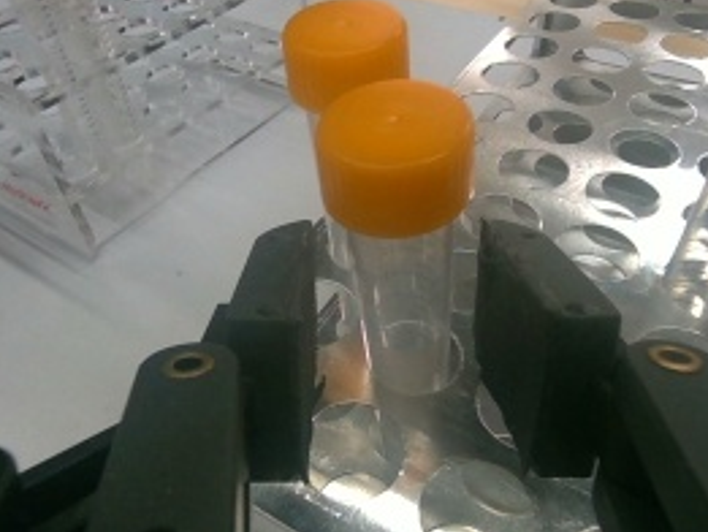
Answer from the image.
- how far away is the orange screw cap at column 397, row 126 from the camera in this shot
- Roughly 7.4 cm from the viewpoint.
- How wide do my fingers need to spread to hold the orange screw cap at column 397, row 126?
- That'd be about 2.0 cm.
